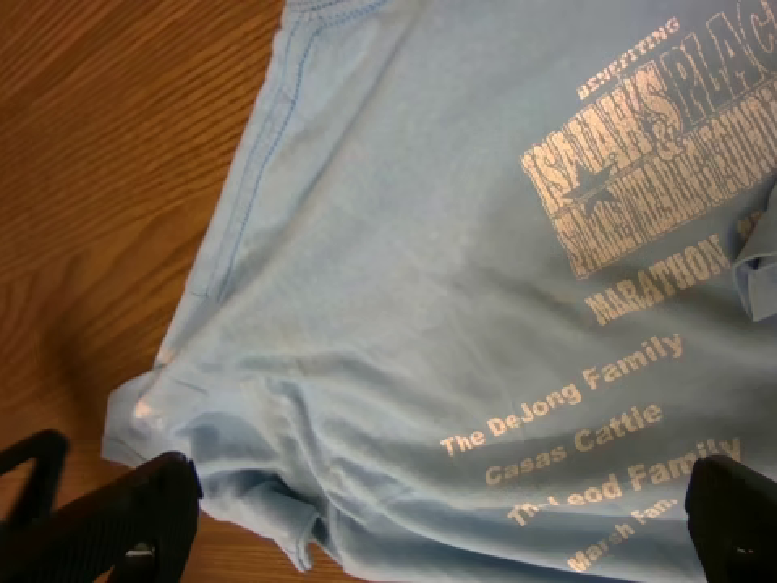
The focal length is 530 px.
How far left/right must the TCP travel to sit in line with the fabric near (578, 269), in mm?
49 millimeters right.
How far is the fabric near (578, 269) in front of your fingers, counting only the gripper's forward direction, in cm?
10.6 centimeters.
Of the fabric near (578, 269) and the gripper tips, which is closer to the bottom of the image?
The gripper tips.
